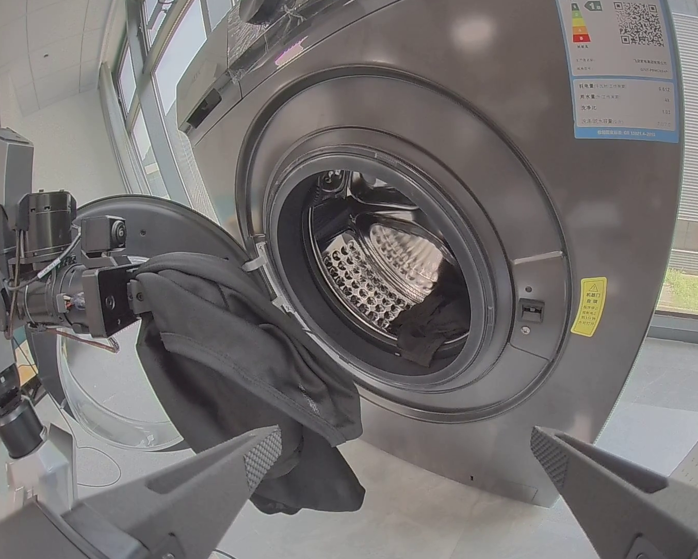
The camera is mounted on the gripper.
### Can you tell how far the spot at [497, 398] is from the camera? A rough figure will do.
Approximately 0.26 metres.

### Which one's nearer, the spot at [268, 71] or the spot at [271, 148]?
The spot at [268, 71].

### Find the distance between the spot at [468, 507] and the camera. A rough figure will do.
Approximately 0.38 metres.

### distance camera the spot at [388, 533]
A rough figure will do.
Approximately 0.40 metres.

